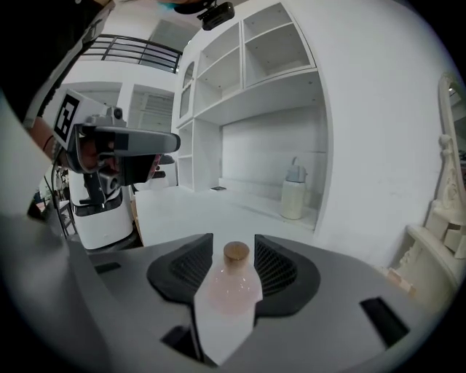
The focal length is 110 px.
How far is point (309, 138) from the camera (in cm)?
45.9
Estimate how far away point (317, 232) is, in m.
0.271
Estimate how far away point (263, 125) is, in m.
0.607
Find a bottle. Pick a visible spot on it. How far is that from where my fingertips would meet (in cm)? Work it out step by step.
Where the fingertips would meet: pixel (226, 235), depth ≈ 10.7 cm
Bottle: pixel (293, 192), depth ≈ 34.0 cm
Ahead = object depth - fingertip depth = 34.0 - 10.7 = 23.3 cm
Right of the fingertips ≈ 20.8 cm
Down from the fingertips ≈ -2.2 cm
Distance = √(ahead² + right² + down²) = √(23.3² + 20.8² + (-2.2)²) = 31.3 cm
